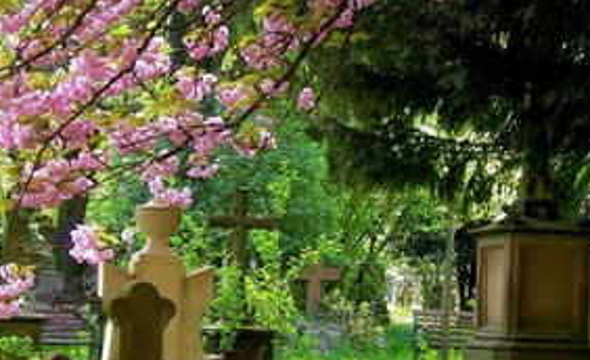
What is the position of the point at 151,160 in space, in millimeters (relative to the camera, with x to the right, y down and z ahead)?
(-651, -91, 5407)

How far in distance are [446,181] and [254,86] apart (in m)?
4.41

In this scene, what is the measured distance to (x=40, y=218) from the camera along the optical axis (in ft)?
75.8

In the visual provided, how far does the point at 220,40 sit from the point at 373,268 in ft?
72.6

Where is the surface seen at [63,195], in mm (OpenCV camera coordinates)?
(-1133, 76, 5797)

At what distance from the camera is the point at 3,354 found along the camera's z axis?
39.8 ft

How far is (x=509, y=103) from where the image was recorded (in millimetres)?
8249

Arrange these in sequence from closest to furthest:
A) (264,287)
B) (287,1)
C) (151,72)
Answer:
(287,1) → (151,72) → (264,287)

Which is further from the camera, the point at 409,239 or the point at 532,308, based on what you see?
the point at 409,239

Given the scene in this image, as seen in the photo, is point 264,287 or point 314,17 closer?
point 314,17

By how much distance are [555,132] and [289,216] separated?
15.4 meters

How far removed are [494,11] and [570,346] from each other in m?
2.66

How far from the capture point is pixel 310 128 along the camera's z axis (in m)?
9.98

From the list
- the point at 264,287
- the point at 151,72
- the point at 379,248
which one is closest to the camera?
the point at 151,72

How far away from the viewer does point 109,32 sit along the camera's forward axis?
540 cm

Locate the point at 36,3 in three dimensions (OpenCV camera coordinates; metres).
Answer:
(-1.18, -0.81, 5.43)

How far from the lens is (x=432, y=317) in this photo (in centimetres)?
2455

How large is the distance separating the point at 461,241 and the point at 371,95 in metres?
21.3

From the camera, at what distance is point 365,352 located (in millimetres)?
22285

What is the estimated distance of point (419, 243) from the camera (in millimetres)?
30940

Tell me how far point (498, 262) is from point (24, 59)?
208 inches

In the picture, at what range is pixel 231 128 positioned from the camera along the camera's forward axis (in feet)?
18.9
